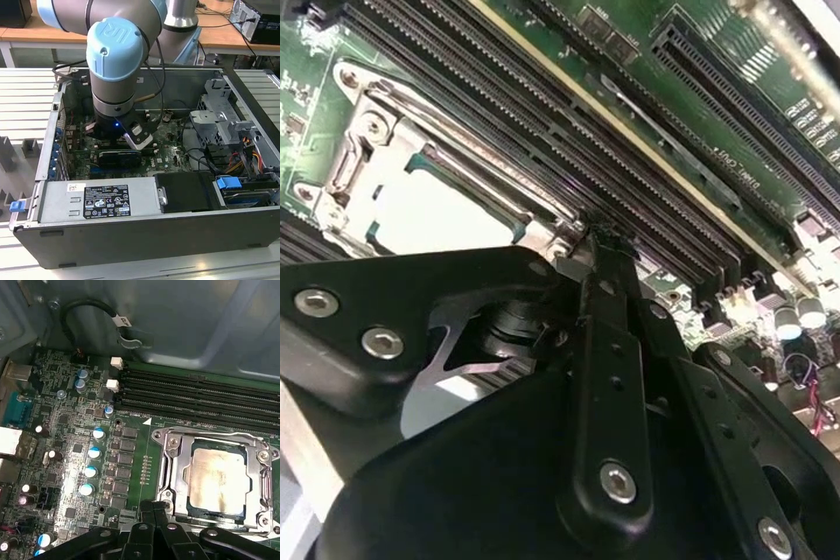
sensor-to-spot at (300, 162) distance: 161 mm
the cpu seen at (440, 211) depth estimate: 153 mm
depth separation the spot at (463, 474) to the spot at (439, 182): 84 mm
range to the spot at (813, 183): 116 mm
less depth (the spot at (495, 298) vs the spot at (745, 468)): The spot at (745, 468)
